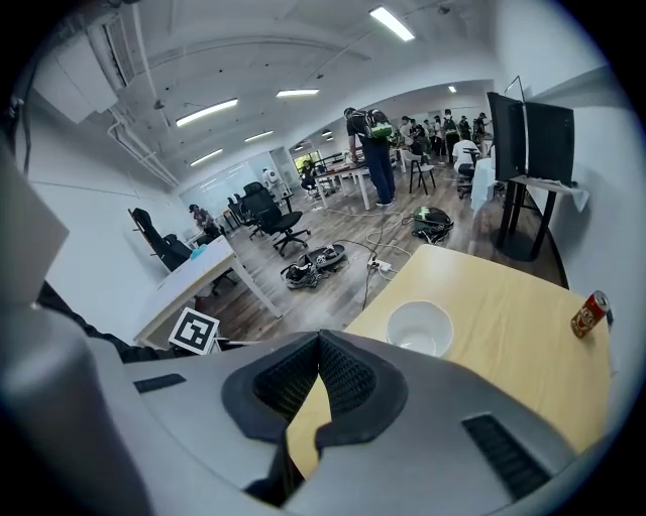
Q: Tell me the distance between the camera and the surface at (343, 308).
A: Approximately 1.19 m
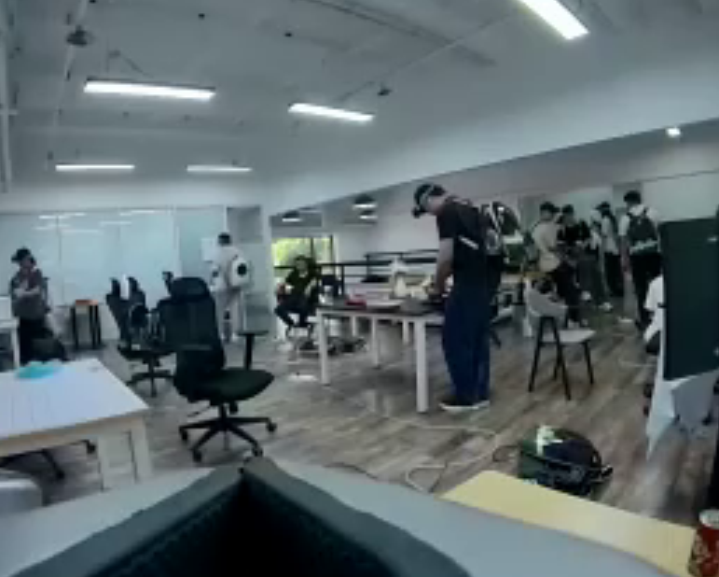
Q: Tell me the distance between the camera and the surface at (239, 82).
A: Approximately 4.92 m
